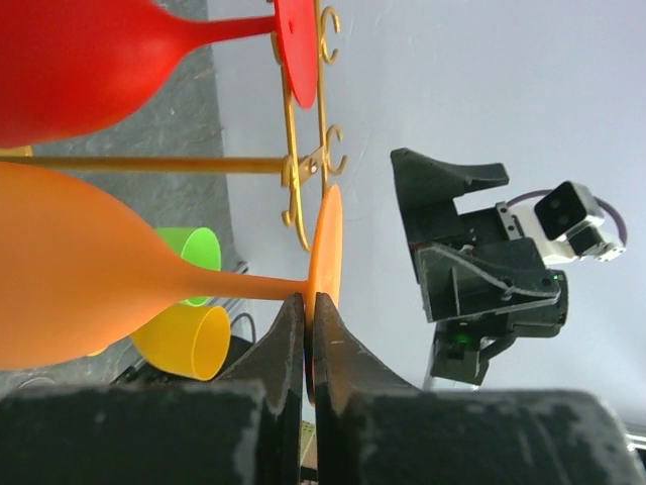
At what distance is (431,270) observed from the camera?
31.3 centimetres

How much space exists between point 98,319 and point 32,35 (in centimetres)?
12.1

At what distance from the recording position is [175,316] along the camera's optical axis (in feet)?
1.578

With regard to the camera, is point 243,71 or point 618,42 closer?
point 618,42

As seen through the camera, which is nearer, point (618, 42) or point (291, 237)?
point (618, 42)

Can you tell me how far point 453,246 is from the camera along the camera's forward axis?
0.399 m

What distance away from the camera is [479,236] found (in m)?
0.397

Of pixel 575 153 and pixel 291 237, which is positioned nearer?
pixel 575 153

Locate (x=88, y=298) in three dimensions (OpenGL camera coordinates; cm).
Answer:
(-7.8, -1.9, -14.3)

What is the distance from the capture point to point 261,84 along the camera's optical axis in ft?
2.656

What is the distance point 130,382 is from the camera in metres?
0.609

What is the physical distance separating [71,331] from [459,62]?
0.724 meters

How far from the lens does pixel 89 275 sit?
0.143m

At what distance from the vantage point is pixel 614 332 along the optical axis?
80.2 cm

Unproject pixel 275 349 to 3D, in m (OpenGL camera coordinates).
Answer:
(-0.010, -0.022, -0.092)

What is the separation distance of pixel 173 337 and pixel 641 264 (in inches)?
30.13

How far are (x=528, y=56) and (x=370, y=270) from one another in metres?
0.462

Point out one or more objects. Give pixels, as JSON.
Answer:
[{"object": "free gold hook", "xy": [299, 207]}, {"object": "red glass", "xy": [14, 61]}]
